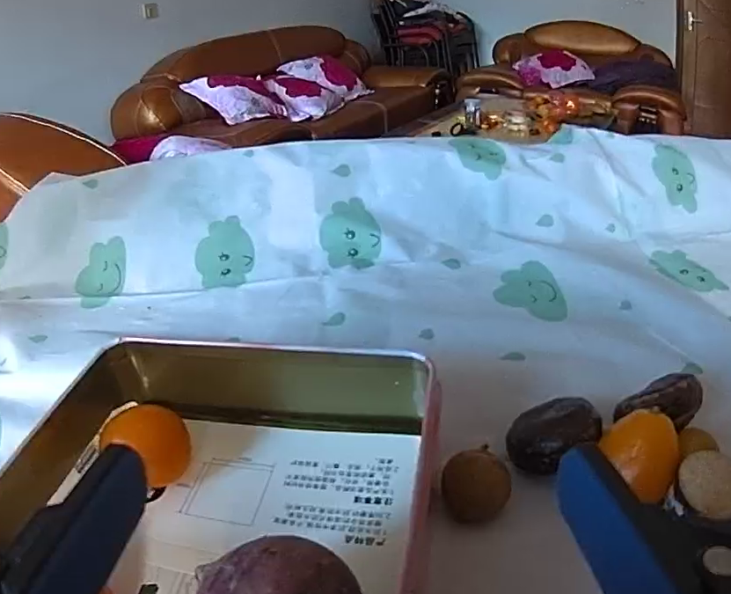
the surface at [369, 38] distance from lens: 4.249 meters
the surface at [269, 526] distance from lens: 0.192 meters
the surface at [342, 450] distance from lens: 0.224 meters
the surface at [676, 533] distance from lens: 0.072 meters
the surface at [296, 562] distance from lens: 0.124 meters
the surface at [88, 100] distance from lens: 2.312 meters
